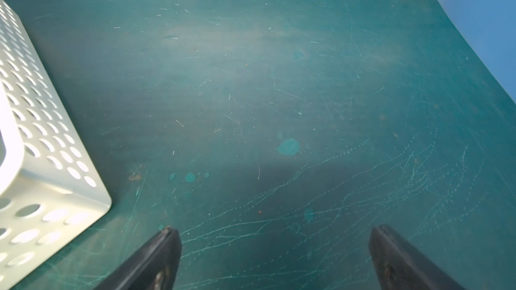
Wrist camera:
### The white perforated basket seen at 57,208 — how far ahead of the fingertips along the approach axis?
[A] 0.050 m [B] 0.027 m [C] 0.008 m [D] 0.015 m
B

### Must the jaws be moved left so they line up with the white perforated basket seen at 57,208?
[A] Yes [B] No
A

